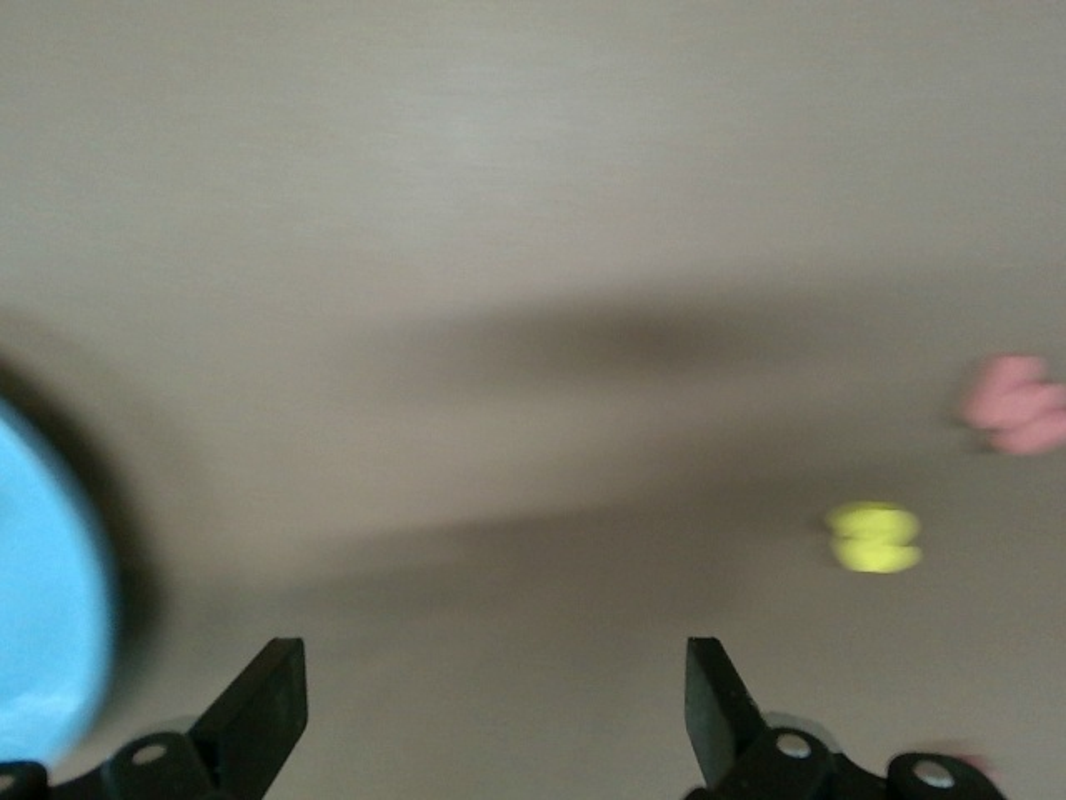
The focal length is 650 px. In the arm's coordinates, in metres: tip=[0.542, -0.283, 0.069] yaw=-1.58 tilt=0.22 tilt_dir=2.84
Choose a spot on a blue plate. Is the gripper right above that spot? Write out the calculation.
Blue plate: at (57, 582)
Going straight down, the gripper lands at: (522, 516)
Error right in the image ≈ -0.176 m
Error up in the image ≈ -0.024 m
Image right, in the arm's axes = (cos(yaw), sin(yaw)) = (cos(-1.58), sin(-1.58)) = (-0.009, -1.000)
Image up, in the arm's axes = (-sin(yaw), cos(yaw)) = (1.000, -0.009)
Move = error right · image right + error up · image up = -0.176 · (-0.009, -1.000) + (-0.024) · (1.000, -0.009) = (-0.022, 0.176) m
Goal = tip + move = (0.542, -0.283) + (-0.022, 0.176) = (0.520, -0.107) m
Length of the move = √((-0.022)² + 0.176²) = 0.177 m
Lined up (within 0.02 m)? 0.177 ≥ 0.02, so no
